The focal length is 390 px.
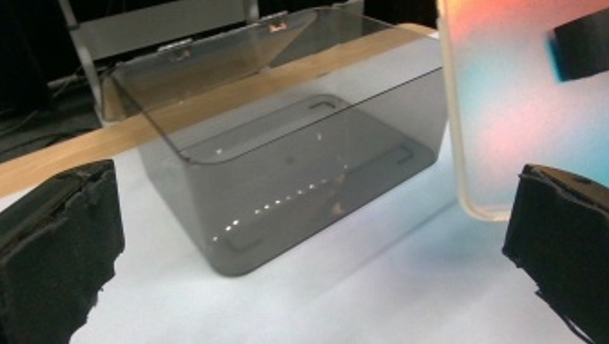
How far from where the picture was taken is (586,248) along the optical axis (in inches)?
2.91

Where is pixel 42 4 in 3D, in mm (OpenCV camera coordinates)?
(-958, -613, 1351)

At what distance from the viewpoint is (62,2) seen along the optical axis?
1.32 meters

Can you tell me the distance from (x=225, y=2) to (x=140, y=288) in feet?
5.75

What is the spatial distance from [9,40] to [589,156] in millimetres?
1662

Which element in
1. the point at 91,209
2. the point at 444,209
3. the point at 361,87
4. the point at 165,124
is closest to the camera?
the point at 91,209

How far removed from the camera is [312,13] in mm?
396

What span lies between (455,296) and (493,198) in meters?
0.09

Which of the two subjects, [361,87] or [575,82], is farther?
[361,87]

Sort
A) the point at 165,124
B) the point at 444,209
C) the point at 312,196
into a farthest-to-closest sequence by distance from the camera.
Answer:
the point at 165,124, the point at 444,209, the point at 312,196

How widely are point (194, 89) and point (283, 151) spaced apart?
182 mm

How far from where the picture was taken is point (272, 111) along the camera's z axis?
0.43 meters

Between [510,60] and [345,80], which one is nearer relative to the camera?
[510,60]

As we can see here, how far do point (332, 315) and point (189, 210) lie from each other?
10.9 centimetres

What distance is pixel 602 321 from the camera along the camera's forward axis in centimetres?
7.3

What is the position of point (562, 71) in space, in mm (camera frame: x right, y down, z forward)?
(108, -42, 171)

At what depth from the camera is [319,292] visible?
0.840 ft

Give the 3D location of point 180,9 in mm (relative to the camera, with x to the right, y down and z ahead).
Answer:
(-542, -706, 1659)

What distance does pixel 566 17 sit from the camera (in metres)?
0.17

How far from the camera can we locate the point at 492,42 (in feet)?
0.58

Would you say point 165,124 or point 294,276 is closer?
point 294,276

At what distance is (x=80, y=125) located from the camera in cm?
158.0

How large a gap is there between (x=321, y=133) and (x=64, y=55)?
163.3cm
